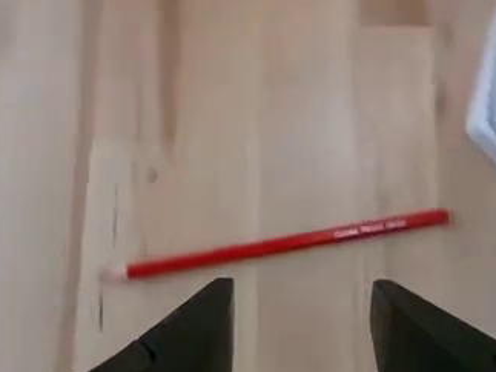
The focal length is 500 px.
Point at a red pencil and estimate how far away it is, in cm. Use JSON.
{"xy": [427, 219], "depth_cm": 24.7}
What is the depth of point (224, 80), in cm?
26.2
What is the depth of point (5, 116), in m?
0.259
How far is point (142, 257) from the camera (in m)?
0.246
